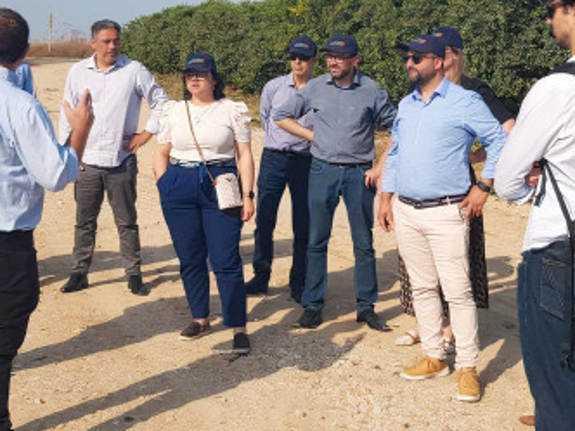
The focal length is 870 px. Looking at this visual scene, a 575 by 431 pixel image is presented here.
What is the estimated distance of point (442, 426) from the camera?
4.84 metres

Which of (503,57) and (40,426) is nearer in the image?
(40,426)

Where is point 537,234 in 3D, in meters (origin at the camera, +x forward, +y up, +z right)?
(3.18, -0.07, 0.93)

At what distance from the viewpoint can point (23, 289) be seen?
4.06 meters

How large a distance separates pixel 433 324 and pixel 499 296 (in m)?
1.92

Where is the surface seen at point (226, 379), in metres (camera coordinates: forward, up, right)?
(5.50, -0.99, -0.36)

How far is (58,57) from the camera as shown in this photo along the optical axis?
41.0m

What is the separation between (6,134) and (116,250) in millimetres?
4905

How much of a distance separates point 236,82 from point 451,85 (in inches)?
699

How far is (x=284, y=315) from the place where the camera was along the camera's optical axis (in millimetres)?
6752

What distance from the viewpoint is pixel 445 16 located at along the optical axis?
14.0 meters

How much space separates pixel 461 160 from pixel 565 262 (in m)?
2.08

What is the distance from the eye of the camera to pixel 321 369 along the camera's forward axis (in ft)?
18.5

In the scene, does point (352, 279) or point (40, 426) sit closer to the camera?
point (40, 426)

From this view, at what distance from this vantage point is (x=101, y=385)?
5425 mm

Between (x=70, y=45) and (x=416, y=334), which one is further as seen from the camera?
(x=70, y=45)

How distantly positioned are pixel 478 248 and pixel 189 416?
2079 millimetres

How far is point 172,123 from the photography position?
19.3 feet

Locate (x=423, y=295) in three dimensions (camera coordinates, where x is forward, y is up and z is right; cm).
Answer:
(545, -49, 85)

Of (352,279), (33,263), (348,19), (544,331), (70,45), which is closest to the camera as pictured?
(544,331)

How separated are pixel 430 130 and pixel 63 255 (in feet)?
14.9

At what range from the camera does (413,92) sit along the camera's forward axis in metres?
5.37

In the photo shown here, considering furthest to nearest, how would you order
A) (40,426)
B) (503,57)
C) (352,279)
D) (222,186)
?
(503,57) → (352,279) → (222,186) → (40,426)
